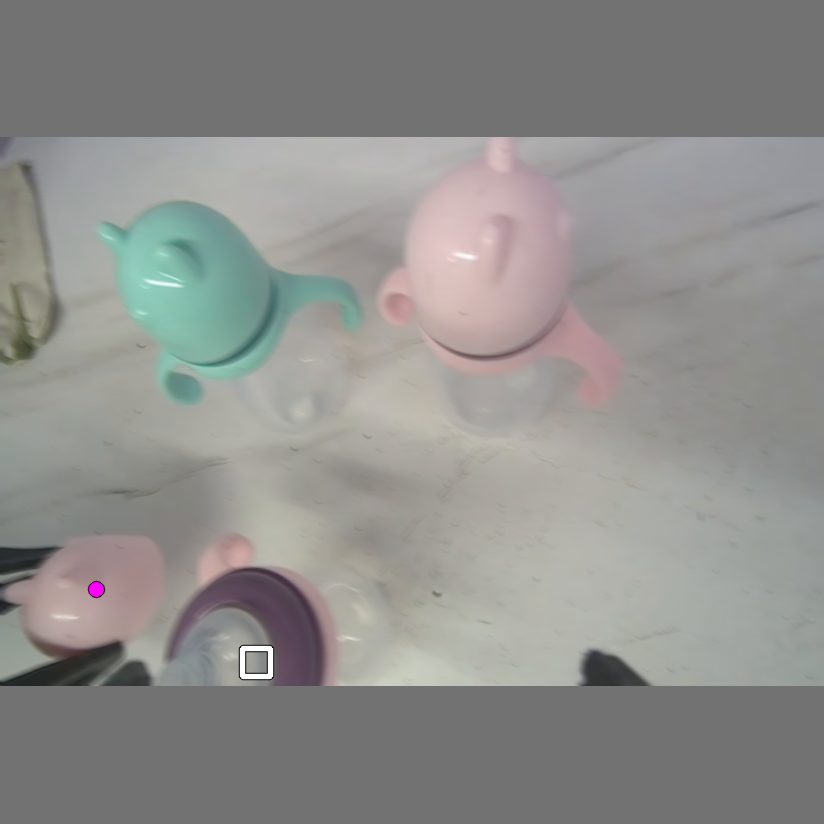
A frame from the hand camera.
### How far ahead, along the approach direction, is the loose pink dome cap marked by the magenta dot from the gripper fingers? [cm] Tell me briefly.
Around 12.5 cm to go.

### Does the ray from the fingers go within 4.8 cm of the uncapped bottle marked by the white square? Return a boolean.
False

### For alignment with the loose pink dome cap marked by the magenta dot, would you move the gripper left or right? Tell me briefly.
Looks like left.

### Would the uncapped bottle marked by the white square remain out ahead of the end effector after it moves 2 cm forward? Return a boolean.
True

